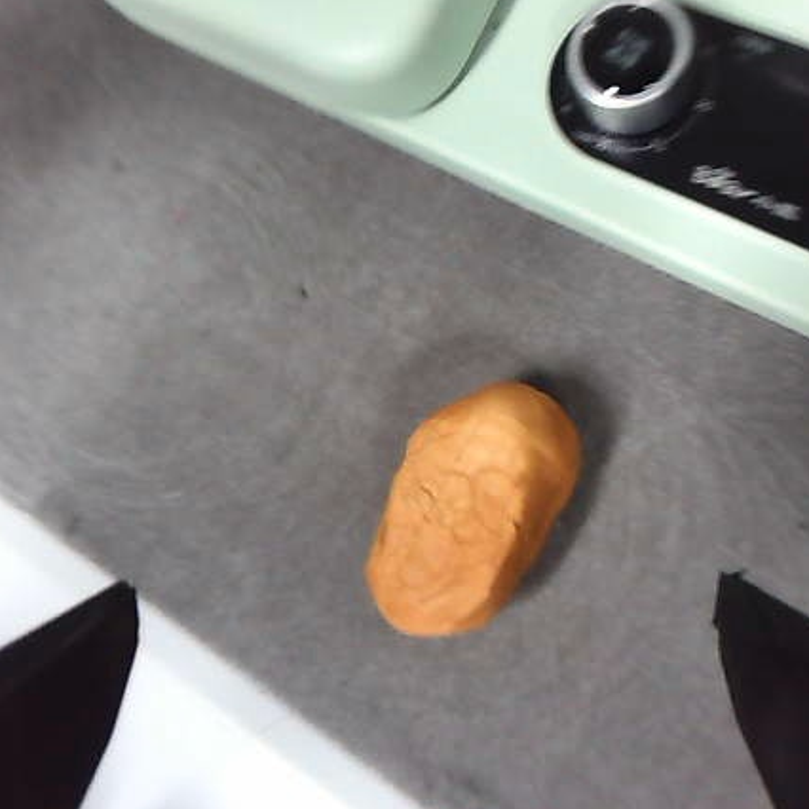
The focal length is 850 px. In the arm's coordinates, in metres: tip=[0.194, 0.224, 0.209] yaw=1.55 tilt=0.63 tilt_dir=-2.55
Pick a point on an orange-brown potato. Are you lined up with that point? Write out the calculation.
Orange-brown potato: pixel (477, 506)
Where the gripper would land if it went straight down: (628, 556)
Gap right in the image: about -0.038 m
Gap up in the image: about 0.016 m
Image right, in the arm's axes = (cos(yaw), sin(yaw)) = (cos(1.55), sin(1.55)) = (0.021, 1.000)
Image up, in the arm's axes = (-sin(yaw), cos(yaw)) = (-1.000, 0.021)
Move = gap right * image right + gap up * image up = -0.038 * (0.021, 1.000) + 0.016 * (-1.000, 0.021) = (-0.017, -0.038) m
New position = tip + move = (0.194, 0.224) + (-0.017, -0.038) = (0.177, 0.186) m
Length of the move = sqrt((-0.017)^2 + (-0.038)^2) = 0.042 m
Lined up (within 0.02 m)? 0.042 >= 0.02, so no
